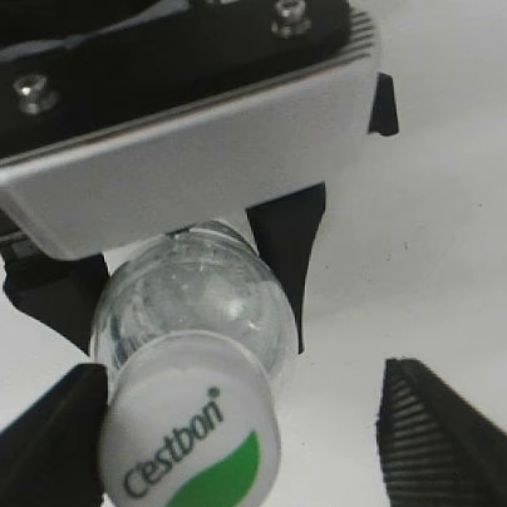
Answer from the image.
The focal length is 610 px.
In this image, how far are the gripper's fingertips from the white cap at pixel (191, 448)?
~0.027m

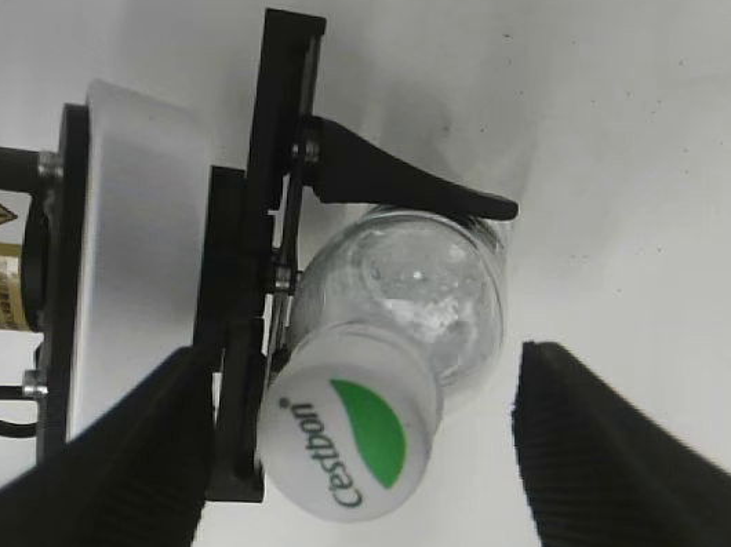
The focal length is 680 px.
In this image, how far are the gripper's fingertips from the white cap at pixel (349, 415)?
~0.013m

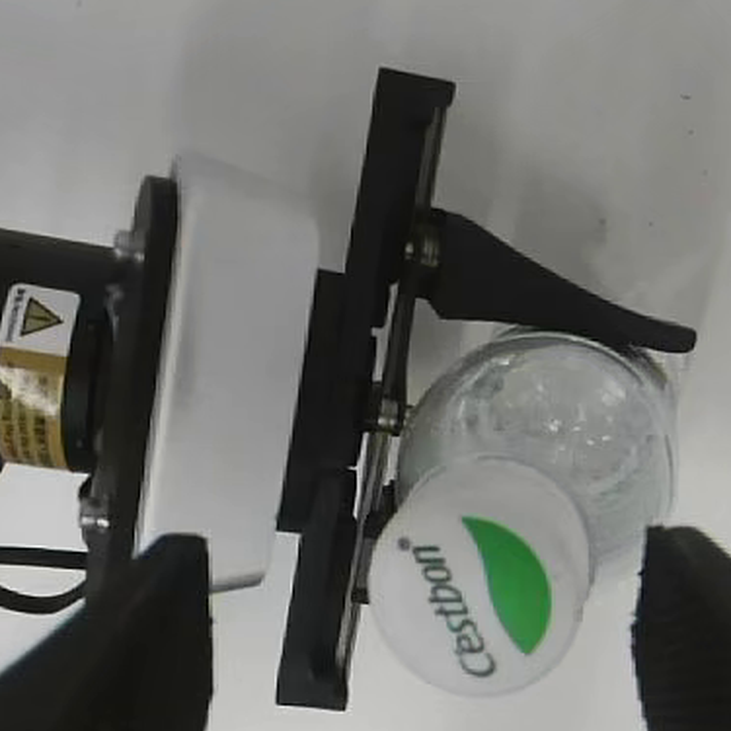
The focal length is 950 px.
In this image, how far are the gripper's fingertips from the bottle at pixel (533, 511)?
~0.018m

